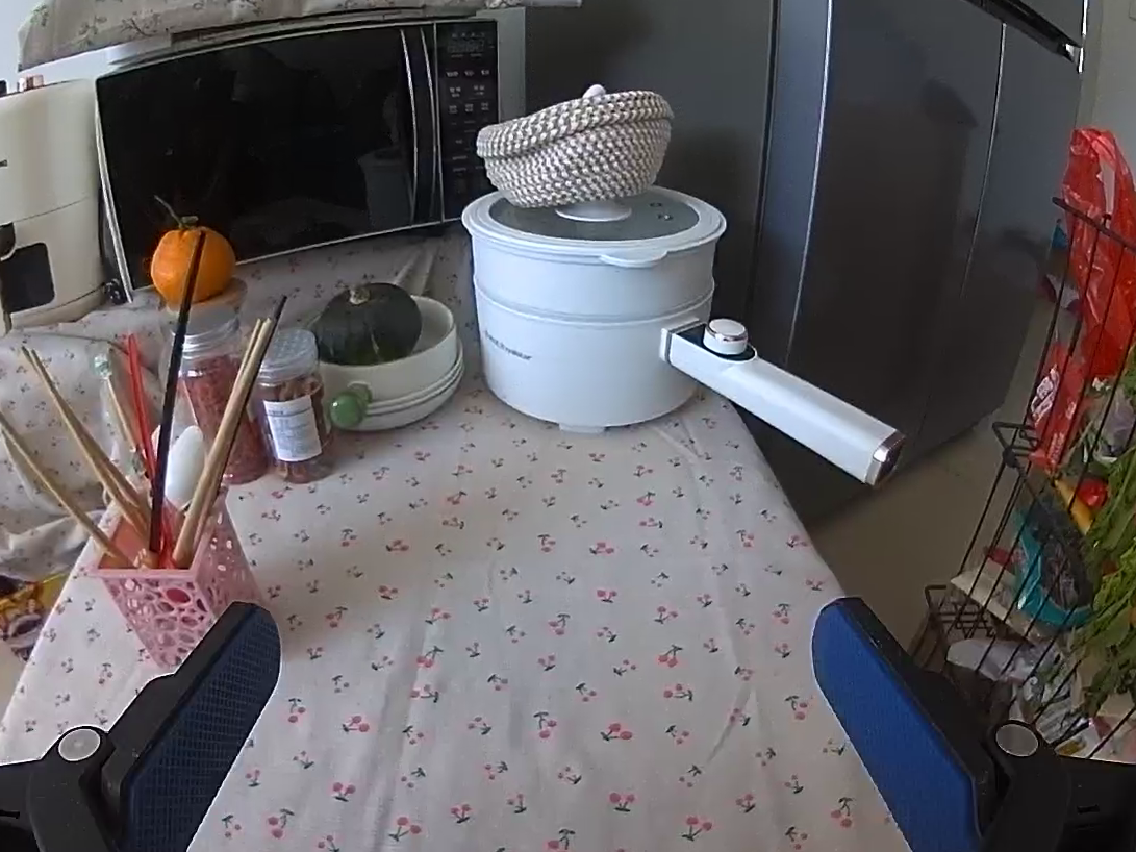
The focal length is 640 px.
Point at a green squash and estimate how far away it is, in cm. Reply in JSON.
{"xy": [374, 322], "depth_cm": 55.2}
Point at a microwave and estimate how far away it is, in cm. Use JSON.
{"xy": [281, 139], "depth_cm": 58.2}
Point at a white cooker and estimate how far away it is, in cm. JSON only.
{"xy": [594, 298], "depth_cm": 49.1}
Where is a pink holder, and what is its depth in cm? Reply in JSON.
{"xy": [171, 608], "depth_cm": 31.5}
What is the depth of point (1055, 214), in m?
0.887
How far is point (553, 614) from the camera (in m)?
0.409
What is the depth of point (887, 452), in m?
0.384
